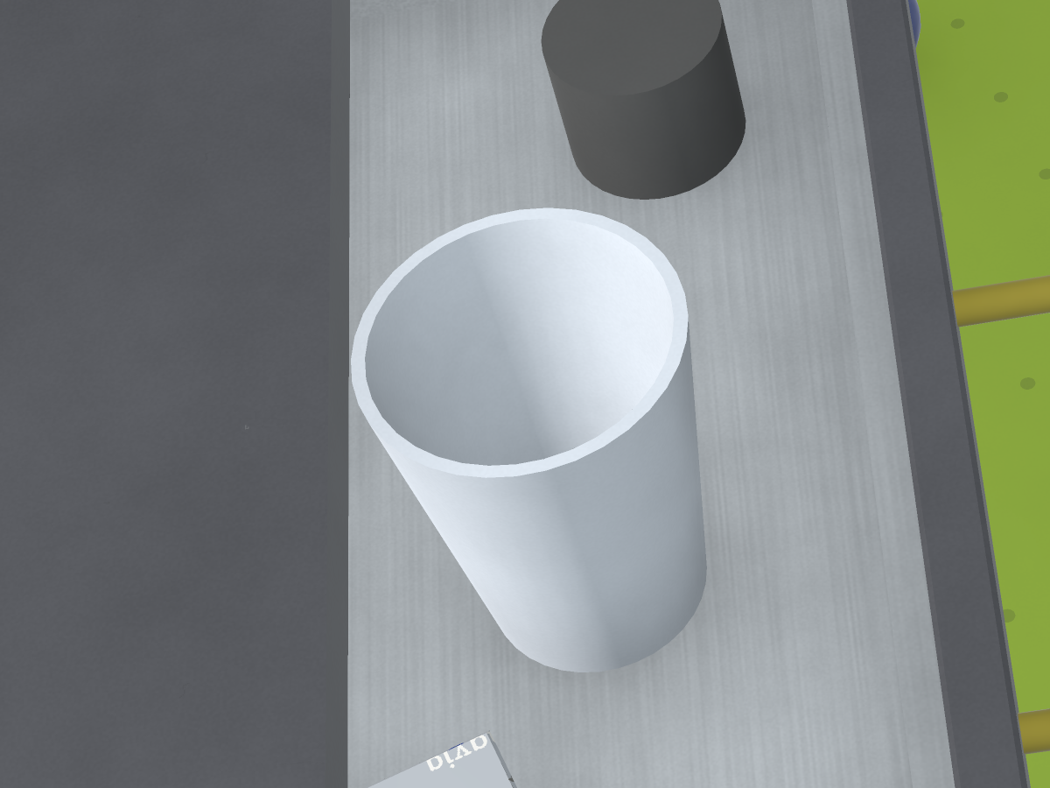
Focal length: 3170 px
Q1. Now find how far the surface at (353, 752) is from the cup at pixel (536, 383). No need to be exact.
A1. Around 9 centimetres.

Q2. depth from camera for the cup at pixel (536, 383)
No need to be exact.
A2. About 70 centimetres.

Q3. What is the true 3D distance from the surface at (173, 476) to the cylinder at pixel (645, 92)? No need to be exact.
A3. That's roughly 21 centimetres.

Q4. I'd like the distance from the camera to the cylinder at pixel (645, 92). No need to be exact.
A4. Maybe 76 centimetres.

